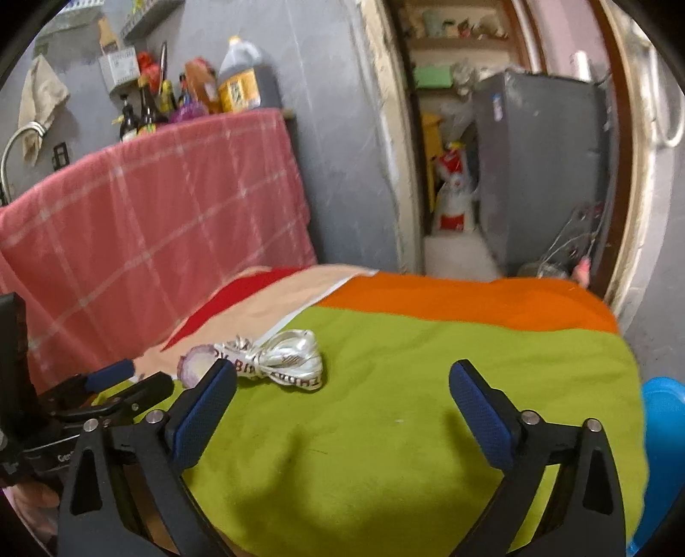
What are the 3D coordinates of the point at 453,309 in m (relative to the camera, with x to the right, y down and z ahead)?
(0.102, 0.022, 0.222)

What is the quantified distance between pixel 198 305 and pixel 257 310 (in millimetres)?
132

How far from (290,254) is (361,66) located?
45.0 centimetres

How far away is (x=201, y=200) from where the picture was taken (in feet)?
1.058

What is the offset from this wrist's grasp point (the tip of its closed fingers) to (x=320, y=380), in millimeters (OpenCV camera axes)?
(-16, 35, 60)

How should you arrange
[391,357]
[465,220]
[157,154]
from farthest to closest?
[465,220] > [157,154] > [391,357]

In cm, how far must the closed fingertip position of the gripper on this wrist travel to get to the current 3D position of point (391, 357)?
8.0

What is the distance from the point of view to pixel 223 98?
18.02 inches

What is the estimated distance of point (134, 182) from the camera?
21.9cm

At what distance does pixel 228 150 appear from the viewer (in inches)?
13.96

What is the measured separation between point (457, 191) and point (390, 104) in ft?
3.282

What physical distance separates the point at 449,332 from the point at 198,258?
0.325 metres

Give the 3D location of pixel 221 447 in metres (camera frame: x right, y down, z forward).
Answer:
(-0.085, 0.116, 0.149)

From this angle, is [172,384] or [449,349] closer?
[172,384]

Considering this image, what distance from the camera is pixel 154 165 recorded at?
0.792 feet

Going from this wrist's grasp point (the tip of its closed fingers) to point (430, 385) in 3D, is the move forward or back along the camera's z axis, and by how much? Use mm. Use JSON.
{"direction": "forward", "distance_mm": 38}

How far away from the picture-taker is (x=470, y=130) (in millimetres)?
1131

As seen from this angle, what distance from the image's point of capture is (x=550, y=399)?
121 mm

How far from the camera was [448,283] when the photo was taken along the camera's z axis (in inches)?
10.54

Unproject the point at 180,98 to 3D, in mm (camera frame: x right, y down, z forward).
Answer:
(-450, -526, 496)

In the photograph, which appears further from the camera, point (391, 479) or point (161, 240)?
point (161, 240)

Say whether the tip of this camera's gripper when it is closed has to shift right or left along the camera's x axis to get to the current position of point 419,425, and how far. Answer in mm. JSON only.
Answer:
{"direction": "right", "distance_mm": 50}

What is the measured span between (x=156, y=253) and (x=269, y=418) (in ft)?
0.792

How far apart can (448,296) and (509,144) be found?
807 millimetres

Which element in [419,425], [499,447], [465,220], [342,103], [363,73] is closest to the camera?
[499,447]

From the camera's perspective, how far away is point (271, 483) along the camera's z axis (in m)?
0.126
